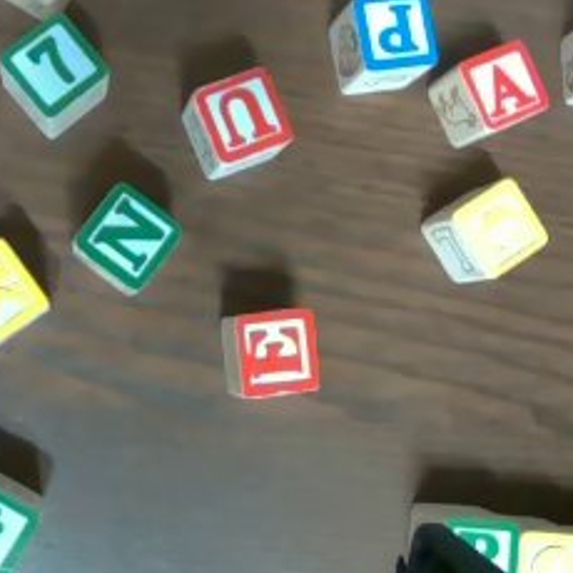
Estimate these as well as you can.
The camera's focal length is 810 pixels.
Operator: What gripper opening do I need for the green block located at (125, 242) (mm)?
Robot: Around 29 millimeters, I'd say.
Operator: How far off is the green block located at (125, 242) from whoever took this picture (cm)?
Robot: That's 29.1 centimeters.
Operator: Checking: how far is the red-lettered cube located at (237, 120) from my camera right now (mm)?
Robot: I'd estimate 300 millimeters.
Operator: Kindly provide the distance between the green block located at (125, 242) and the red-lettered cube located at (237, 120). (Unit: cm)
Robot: approx 6.2 centimeters
